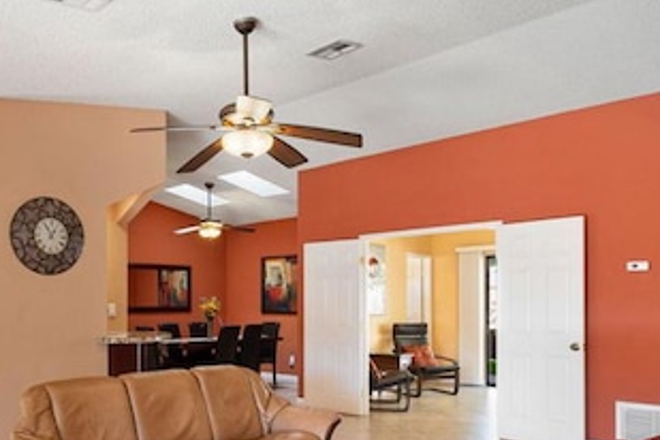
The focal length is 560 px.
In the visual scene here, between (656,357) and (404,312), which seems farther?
(404,312)

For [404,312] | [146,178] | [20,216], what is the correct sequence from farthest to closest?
[404,312]
[146,178]
[20,216]

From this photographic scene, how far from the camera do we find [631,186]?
17.0ft

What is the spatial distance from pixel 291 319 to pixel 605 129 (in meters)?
5.88

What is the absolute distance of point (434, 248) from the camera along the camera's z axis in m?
9.67

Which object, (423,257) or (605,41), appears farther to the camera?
(423,257)

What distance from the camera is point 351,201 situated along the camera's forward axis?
6884mm

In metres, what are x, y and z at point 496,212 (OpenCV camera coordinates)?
(1.54, -0.02, 5.80)

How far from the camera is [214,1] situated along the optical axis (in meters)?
3.32

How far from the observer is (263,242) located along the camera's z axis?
1032 centimetres

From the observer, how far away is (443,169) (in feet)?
20.3

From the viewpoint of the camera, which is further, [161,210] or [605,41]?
[161,210]

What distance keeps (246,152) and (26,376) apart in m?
2.47

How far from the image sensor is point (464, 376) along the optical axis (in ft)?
29.8

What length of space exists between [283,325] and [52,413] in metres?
7.18

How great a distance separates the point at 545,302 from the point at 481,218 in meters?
1.00

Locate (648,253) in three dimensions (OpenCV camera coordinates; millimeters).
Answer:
(2515, 324, 5040)

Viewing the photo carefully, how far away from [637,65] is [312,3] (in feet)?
8.75

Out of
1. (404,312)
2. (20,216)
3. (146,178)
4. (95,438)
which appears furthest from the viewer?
(404,312)

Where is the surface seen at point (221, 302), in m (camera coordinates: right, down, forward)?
(-2.19, 1.64, 10.72)

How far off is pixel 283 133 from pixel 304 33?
756mm

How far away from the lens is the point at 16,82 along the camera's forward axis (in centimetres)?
392

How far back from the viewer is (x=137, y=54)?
3.83 metres
